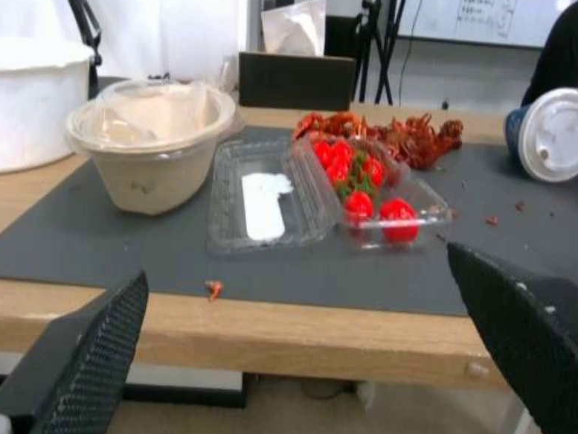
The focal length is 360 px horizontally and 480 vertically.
Query: Camera-to-bowl seen at (x=150, y=148) range? Answer in m.
Result: 0.274
Query: Distance of point (x=211, y=318) from the lens? Answer in m.
Result: 0.233
Query: Find the depth of point (x=310, y=128). Answer in m.
Result: 0.529
